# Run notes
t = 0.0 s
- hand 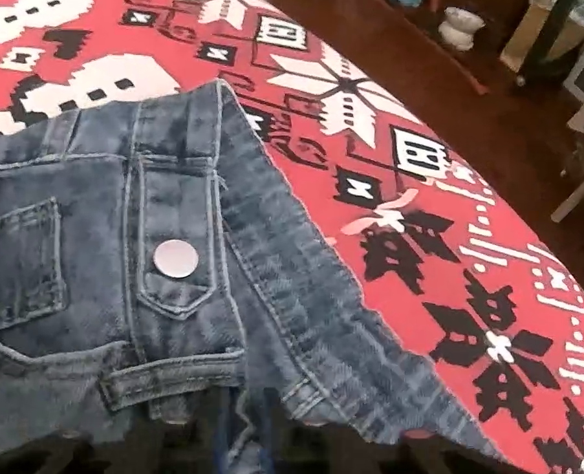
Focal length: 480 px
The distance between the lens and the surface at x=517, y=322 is 21.8 centimetres.
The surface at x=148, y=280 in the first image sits 18.0 centimetres from the camera.
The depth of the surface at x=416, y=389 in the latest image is 18.3 centimetres.
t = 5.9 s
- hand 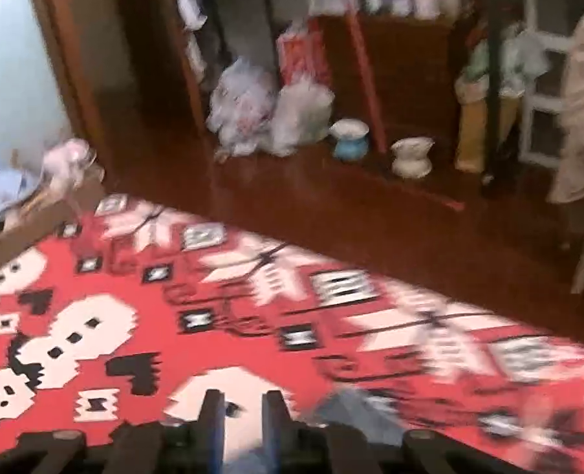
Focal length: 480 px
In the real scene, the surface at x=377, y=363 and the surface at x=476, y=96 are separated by 124.0 centimetres, point to point.
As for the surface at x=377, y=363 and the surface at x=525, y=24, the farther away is the surface at x=525, y=24.
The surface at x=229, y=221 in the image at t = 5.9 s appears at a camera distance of 135.4 centimetres.
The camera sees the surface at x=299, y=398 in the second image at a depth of 22.9 centimetres.
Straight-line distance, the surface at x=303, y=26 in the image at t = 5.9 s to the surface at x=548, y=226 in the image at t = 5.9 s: 105.7 centimetres.
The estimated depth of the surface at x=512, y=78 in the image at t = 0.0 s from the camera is 130.9 centimetres.
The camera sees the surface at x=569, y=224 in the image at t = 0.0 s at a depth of 100.1 centimetres.
